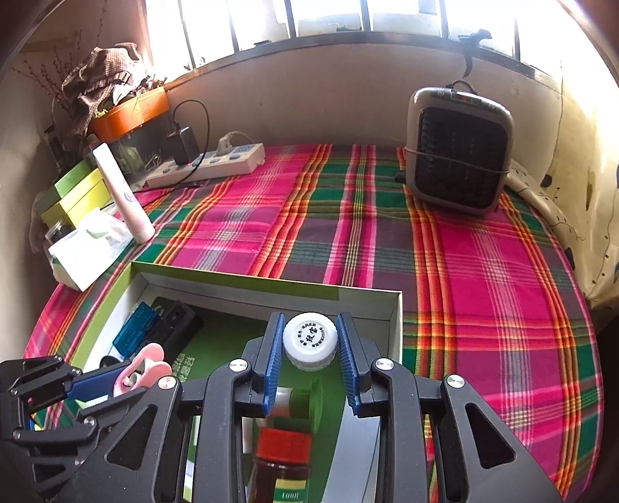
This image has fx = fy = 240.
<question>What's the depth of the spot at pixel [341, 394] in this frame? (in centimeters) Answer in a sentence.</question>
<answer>The spot at pixel [341, 394] appears at a camera distance of 12.7 centimetres.</answer>
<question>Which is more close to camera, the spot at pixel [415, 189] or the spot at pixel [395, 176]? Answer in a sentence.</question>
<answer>Of the spot at pixel [415, 189] and the spot at pixel [395, 176], the lower depth value goes to the spot at pixel [415, 189].</answer>
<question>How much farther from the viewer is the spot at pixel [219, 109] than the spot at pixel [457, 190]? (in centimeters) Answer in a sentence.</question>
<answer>With the spot at pixel [457, 190] set to zero depth, the spot at pixel [219, 109] sits at 24.2 centimetres.</answer>
